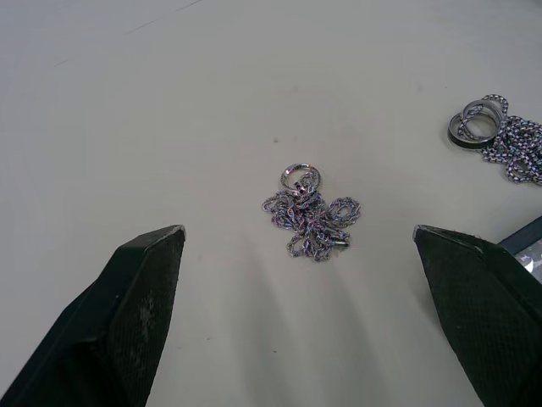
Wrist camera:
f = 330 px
Farther one, point (198, 170) or point (540, 181)?
Answer:
Point (198, 170)
Which one is farther, camera-wise: point (218, 136) or point (227, 250)?
Answer:
Point (218, 136)
Which is farther away in this picture, point (246, 185) or point (345, 350)?
Answer:
Point (246, 185)
What depth does the camera see point (534, 158) at, in millimetres?
Answer:
149 millimetres
I need the actual distance from point (540, 181) to point (345, 350), not the on-screen one. Measure in millimetres.
Answer:
114 millimetres
Quick check: how far is point (198, 170) from point (218, 136), in millimetres?
Answer:
24 millimetres
